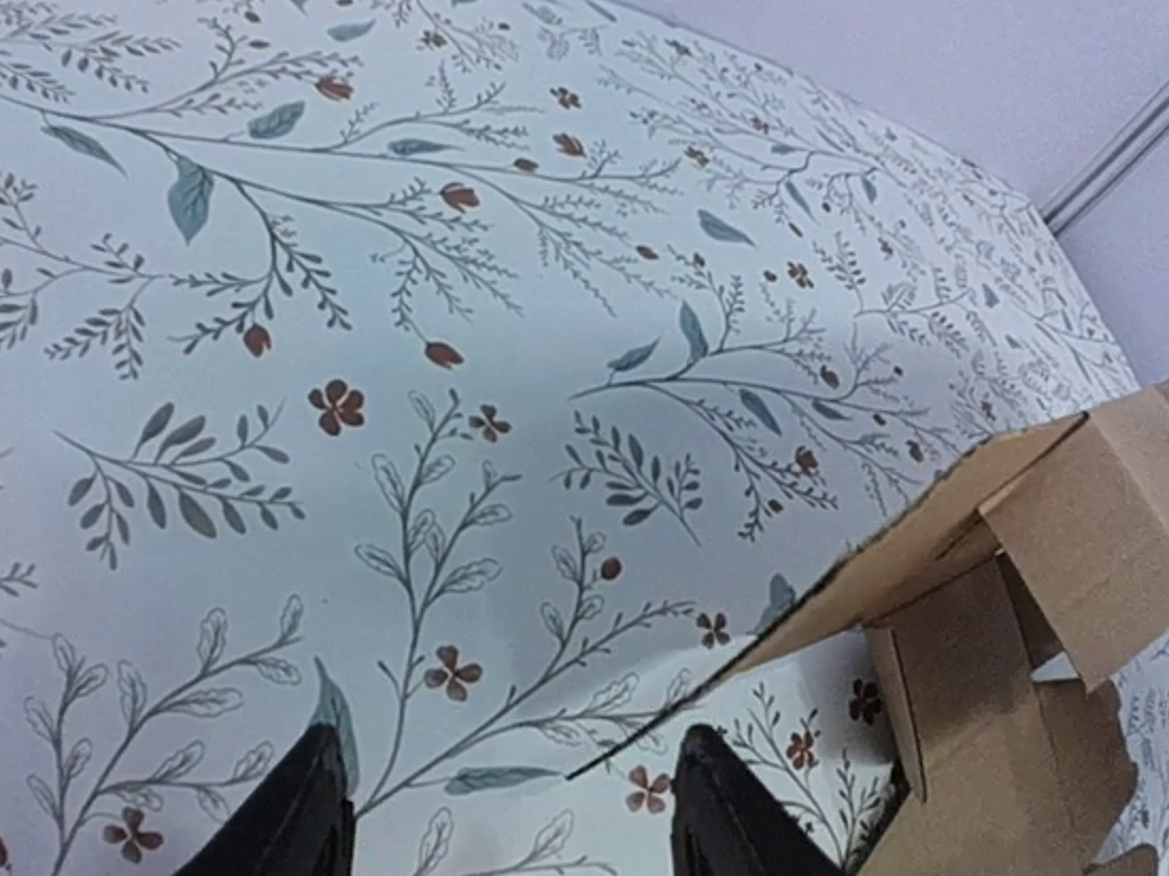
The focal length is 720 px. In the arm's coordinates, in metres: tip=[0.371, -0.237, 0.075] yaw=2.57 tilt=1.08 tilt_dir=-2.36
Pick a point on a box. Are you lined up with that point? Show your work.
Box: pixel (1053, 545)
Where the gripper would land if lowered vertically: (391, 788)
Error right in the picture ≈ 0.136 m
Error up in the picture ≈ 0.040 m
Picture right, in the arm's axes = (cos(yaw), sin(yaw)) = (cos(2.57), sin(2.57)) = (-0.841, 0.541)
Picture up, in the arm's axes = (-sin(yaw), cos(yaw)) = (-0.541, -0.841)
Move = error right * picture right + error up * picture up = 0.136 * (-0.841, 0.541) + 0.040 * (-0.541, -0.841) = (-0.136, 0.040) m
Goal = tip + move = (0.371, -0.237) + (-0.136, 0.040) = (0.235, -0.197) m
Distance to move = sqrt((-0.136)^2 + 0.040^2) = 0.142 m
Lined up (within 0.02 m)? 0.142 >= 0.02, so no
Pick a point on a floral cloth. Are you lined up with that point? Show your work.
Floral cloth: pixel (396, 343)
Where the gripper would land if lowered vertically: (391, 788)
Error right in the picture ≈ -0.009 m
Error up in the picture ≈ 0.127 m
Picture right, in the arm's axes = (cos(yaw), sin(yaw)) = (cos(2.57), sin(2.57)) = (-0.841, 0.541)
Picture up, in the arm's axes = (-sin(yaw), cos(yaw)) = (-0.541, -0.841)
Move = error right * picture right + error up * picture up = -0.009 * (-0.841, 0.541) + 0.127 * (-0.541, -0.841) = (-0.061, -0.112) m
Goal = tip + move = (0.371, -0.237) + (-0.061, -0.112) = (0.310, -0.349) m
Distance to move = sqrt((-0.061)^2 + (-0.112)^2) = 0.128 m
Lined up (within 0.02 m)? 0.128 >= 0.02, so no
